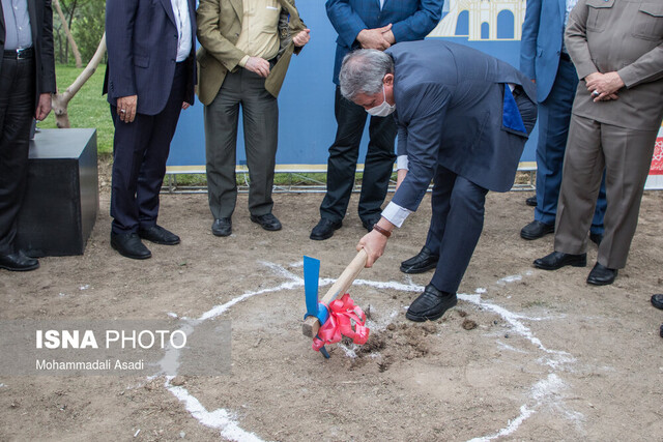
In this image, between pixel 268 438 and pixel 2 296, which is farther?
pixel 2 296

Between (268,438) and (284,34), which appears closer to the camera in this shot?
(268,438)

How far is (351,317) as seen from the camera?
11.0 ft

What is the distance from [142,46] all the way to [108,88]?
0.40 meters

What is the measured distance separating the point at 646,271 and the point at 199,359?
3192 mm

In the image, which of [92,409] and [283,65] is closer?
[92,409]

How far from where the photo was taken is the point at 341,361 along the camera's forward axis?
3496mm

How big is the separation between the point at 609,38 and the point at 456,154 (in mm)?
1342

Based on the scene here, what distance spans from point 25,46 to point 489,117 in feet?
9.48

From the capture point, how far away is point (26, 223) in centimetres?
468

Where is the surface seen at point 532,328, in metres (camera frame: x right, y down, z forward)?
(1.15, 0.61, 3.91)

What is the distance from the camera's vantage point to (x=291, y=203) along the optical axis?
6.27m

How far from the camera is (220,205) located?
18.0 feet

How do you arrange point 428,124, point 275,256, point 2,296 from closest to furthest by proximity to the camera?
1. point 428,124
2. point 2,296
3. point 275,256

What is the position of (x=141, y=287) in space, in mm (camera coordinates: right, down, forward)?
(-1210, 422, 4363)

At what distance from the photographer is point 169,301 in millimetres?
4152

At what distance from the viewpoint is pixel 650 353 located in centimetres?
366

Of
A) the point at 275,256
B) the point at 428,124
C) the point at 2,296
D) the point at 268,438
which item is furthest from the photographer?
the point at 275,256

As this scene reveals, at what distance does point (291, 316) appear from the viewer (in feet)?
13.1

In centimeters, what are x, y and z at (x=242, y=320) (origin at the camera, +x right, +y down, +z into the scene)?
(-51, 57, 393)

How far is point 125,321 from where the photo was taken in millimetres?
3881

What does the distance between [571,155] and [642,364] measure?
1.62 m

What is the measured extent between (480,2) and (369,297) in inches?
131
